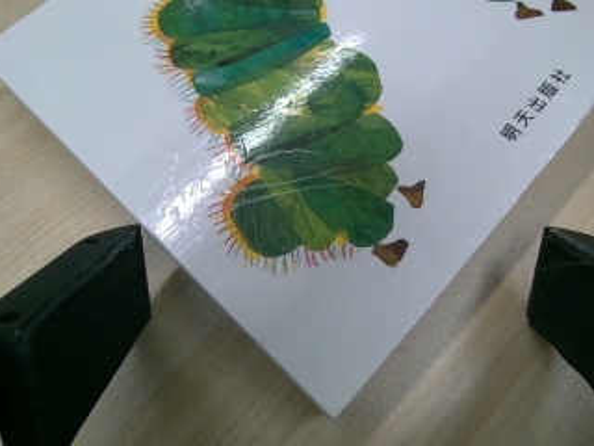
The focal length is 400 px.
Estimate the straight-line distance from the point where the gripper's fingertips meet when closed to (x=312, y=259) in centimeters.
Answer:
3.5

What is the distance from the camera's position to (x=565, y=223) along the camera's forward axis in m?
0.106

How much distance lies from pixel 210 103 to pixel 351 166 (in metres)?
0.035

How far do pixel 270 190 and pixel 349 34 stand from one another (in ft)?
0.149

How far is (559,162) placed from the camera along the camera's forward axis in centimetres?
11.3

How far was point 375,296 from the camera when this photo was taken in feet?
0.252

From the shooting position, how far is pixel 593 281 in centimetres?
7.2

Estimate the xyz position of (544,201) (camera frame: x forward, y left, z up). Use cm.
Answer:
(10.9, -6.8, 0.6)

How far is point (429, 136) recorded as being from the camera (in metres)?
0.087

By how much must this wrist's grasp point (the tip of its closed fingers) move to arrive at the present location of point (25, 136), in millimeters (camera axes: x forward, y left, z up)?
(6, 92, 33)

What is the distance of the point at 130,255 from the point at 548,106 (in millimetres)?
94

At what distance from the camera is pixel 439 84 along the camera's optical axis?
0.092m

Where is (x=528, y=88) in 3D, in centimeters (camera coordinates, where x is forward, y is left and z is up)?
(9.0, -5.3, 3.1)

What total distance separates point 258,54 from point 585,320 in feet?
0.290

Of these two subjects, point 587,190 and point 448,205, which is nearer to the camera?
point 448,205

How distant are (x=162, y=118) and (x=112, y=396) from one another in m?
0.065

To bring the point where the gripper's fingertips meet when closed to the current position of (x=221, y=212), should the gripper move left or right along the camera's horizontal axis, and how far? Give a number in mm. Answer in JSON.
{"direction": "left", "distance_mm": 27}

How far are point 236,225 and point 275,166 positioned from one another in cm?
1.5

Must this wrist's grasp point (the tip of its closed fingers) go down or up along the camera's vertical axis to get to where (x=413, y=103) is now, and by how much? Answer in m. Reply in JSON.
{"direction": "up", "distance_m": 0.035}

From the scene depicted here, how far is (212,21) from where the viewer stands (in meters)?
0.101

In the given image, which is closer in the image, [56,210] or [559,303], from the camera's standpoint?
[559,303]

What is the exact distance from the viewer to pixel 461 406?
0.298ft

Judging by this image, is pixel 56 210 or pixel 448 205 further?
pixel 56 210

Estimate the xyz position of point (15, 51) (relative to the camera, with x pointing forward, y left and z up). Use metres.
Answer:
(0.097, 0.068, 0.041)

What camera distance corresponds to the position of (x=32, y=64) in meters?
0.096
